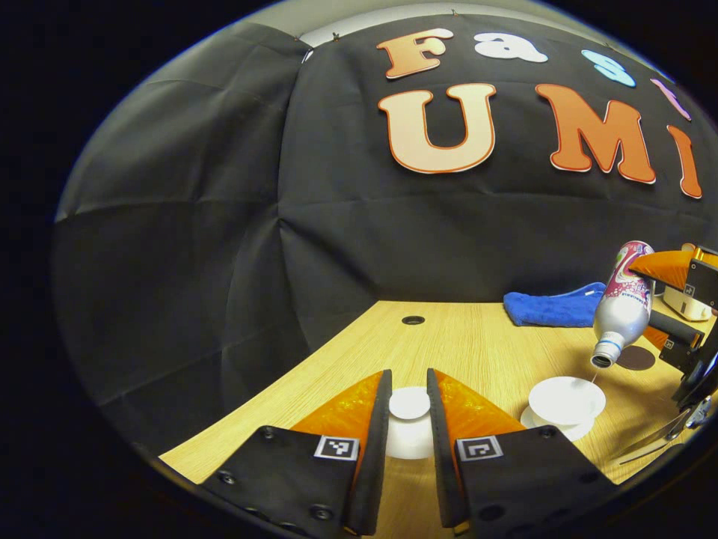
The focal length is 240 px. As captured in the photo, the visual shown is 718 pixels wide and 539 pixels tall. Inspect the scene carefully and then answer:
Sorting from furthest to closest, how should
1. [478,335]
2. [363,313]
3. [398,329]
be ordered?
[363,313] → [398,329] → [478,335]

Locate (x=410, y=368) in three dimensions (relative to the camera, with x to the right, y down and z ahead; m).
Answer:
(0.081, 0.188, 0.361)

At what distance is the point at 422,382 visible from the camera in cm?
31.6

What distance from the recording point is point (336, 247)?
0.693m

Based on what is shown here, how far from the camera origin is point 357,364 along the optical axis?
39.3 cm

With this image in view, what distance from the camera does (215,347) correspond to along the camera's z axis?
46.0cm

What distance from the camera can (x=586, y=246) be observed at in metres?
0.417

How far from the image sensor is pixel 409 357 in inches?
15.78

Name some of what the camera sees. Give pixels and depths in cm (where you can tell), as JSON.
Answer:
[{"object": "blue cloth", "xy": [553, 307], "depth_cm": 42.7}, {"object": "open teacup", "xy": [567, 400], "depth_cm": 13.1}, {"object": "dark round coaster", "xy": [634, 358]}, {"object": "teacup lid", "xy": [409, 404], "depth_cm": 10.0}]

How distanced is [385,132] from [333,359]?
0.648 m

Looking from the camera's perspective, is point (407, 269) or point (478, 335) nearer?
point (478, 335)

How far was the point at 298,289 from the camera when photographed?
734 millimetres

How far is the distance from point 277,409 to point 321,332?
51.5 centimetres

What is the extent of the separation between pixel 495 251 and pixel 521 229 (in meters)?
0.098

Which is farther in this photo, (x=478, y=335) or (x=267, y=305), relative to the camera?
(x=267, y=305)

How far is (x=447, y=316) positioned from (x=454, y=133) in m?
0.555

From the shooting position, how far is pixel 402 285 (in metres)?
0.685

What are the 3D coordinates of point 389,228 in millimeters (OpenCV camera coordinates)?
(81, -127, 642)
